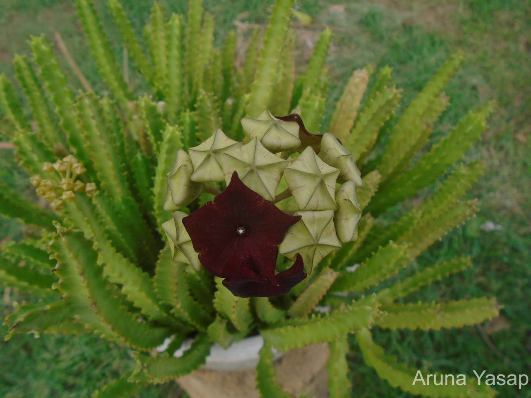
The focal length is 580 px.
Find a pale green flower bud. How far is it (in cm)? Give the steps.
Pixel: (254, 167)
Edge pixels: (223, 152), (279, 181)
Span in the image = sqrt((279 - 223)^2 + (181 - 152)^2) = 63 px
Actual span: about 3.1 cm
Depth = focal length * actual span / span in the image = 580 * 3.1 / 63 = 28.5 cm
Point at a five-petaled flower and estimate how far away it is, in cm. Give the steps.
Pixel: (243, 242)
Edge pixels: (213, 200), (282, 294)
Span in the image = sqrt((282 - 213)^2 + (294 - 200)^2) = 117 px
Actual span: about 5.5 cm
Depth = focal length * actual span / span in the image = 580 * 5.5 / 117 = 27.3 cm
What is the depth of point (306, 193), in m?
0.277
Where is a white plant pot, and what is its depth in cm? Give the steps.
Pixel: (229, 355)
Edge pixels: (157, 350), (281, 355)
Span in the image = sqrt((281 - 157)^2 + (355 - 350)^2) = 124 px
Actual span: about 9.3 cm
Depth = focal length * actual span / span in the image = 580 * 9.3 / 124 = 43.5 cm
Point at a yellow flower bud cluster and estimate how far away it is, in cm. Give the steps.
Pixel: (62, 182)
Edge pixels: (35, 189), (93, 182)
Span in the image = sqrt((93 - 35)^2 + (189 - 182)^2) = 58 px
Actual span: about 3.6 cm
Depth = focal length * actual span / span in the image = 580 * 3.6 / 58 = 36.0 cm
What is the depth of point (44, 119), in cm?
46.7
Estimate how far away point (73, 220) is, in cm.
36.5
